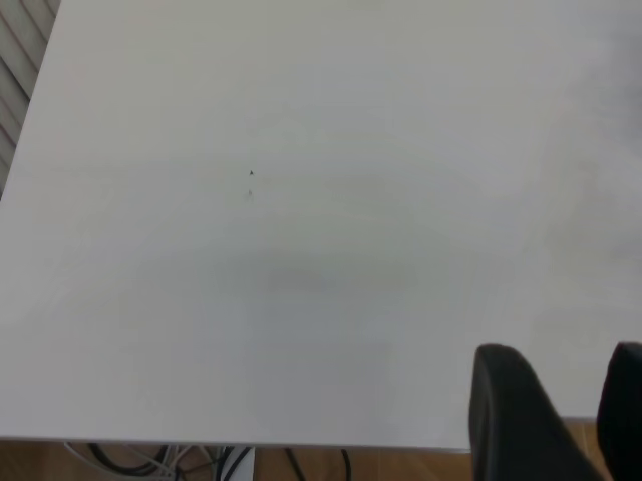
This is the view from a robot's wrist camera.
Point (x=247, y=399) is 0 cm above the table.
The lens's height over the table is 47 cm.
